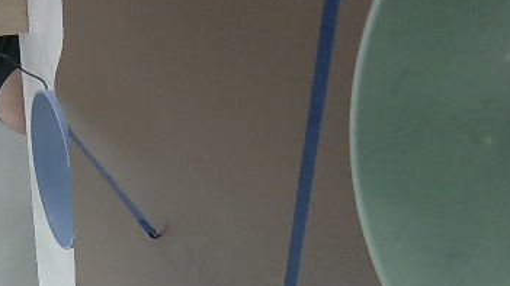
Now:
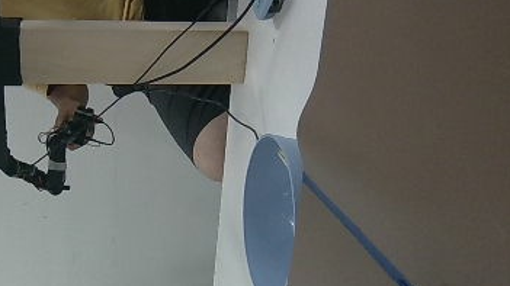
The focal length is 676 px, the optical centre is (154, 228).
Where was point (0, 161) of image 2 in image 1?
out of view
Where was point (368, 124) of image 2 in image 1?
[103, 83]
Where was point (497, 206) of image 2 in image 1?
[188, 155]
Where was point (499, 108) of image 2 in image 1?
[178, 72]
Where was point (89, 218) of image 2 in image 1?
out of view
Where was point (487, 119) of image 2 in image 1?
[173, 82]
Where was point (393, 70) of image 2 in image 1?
[112, 35]
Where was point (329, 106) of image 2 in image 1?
[75, 66]
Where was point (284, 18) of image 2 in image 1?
out of view
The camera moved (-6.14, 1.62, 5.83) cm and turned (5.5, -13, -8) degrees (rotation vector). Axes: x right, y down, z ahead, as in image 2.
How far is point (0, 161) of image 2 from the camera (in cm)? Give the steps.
In image 1: out of view, so can't triangulate
Depth by eye ≈ 121.1 cm
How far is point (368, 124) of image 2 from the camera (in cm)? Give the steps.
In image 1: (103, 83)
Lens distortion: small
Without the rotation = (103, 83) rotated by (-5.5, 13, 8) degrees = (273, 154)
Disparity in x = 273 - 368 = -95 px
Pixels from centre = 273 - 154 = 119 px
Depth = (focal length · move right - pixels from centre · move ahead) / disparity = (676 · (-6.14) - 119 · 5.83) / (-95) = (-4150.64 - 693.77) / (-95) = -4844.41 / (-95) = 51.0 cm
